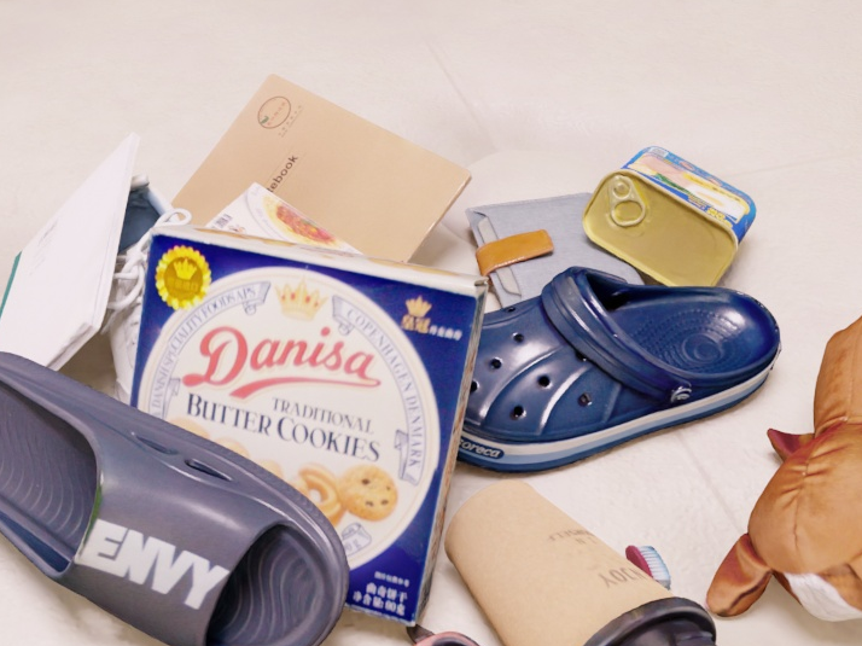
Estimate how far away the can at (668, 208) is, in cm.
77.2
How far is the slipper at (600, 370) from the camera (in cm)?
67.5
